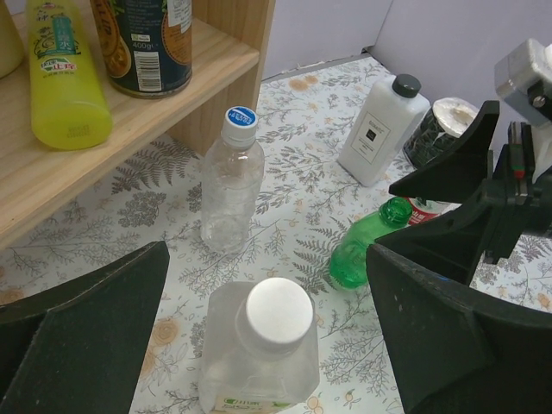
(1) What's the 3D distance the white cap @ 238,133 to the small green bottle @ 348,262? Use cm. Just the number.
Solution: 21.2
(2) Width across the white cap @ 238,133, please. Use cm. Just the number.
Solution: 2.8
(3) closer to camera: the small green bottle or the green cap @ 395,213?
Solution: green cap
